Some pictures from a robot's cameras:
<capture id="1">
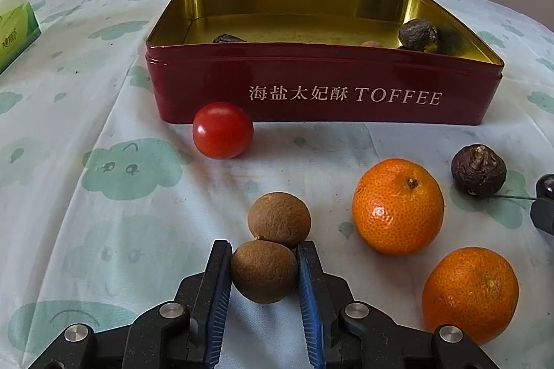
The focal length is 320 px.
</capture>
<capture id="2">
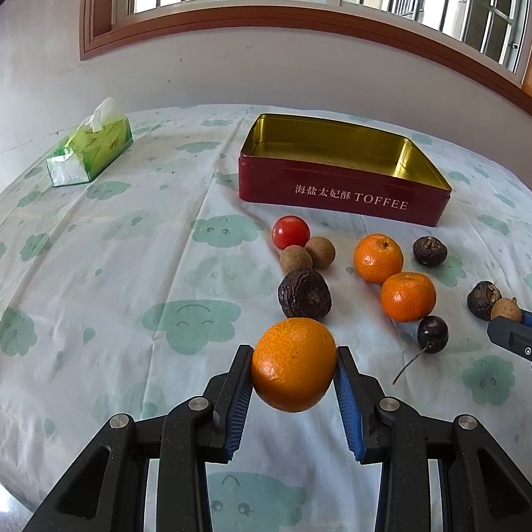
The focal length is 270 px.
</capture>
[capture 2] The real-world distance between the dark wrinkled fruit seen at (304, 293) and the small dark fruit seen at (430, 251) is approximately 13.9 centimeters.
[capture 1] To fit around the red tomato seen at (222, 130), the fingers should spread 3.1 centimeters.
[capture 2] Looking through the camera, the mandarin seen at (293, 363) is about 9.9 centimeters away.
